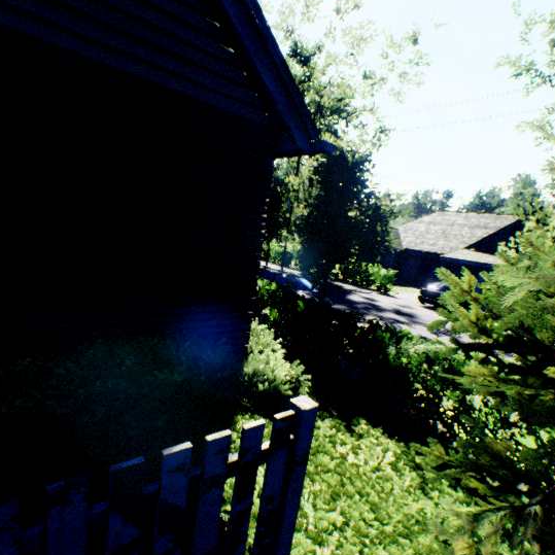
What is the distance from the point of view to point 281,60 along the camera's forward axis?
4.04 m

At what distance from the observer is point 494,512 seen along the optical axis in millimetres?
3056

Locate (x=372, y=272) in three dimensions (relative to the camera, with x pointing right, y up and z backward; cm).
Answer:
(717, 31, -2582)

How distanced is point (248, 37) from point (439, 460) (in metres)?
5.35

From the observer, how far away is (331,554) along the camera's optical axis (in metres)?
2.54

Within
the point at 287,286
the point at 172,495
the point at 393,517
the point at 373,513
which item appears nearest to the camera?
the point at 172,495

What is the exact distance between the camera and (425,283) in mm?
33088

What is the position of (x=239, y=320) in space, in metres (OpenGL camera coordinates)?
(-0.62, -0.70, -5.18)

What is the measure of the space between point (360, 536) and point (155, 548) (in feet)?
7.14

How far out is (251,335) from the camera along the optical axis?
20.1ft

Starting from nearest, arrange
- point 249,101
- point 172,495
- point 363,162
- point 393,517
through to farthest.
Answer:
point 172,495
point 393,517
point 249,101
point 363,162

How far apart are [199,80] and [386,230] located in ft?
32.5

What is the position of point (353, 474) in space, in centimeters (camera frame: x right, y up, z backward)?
(94, -247, -405)

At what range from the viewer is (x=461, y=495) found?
4.50 metres

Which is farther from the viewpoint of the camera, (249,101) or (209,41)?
(249,101)

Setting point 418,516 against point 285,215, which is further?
point 285,215

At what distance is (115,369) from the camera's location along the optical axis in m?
3.42

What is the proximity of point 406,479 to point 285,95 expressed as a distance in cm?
524

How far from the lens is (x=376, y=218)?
11286mm

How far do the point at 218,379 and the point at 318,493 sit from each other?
1844 mm

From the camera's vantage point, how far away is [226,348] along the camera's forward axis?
4516mm

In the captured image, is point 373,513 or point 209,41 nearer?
point 373,513

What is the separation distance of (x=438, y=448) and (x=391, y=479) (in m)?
0.88
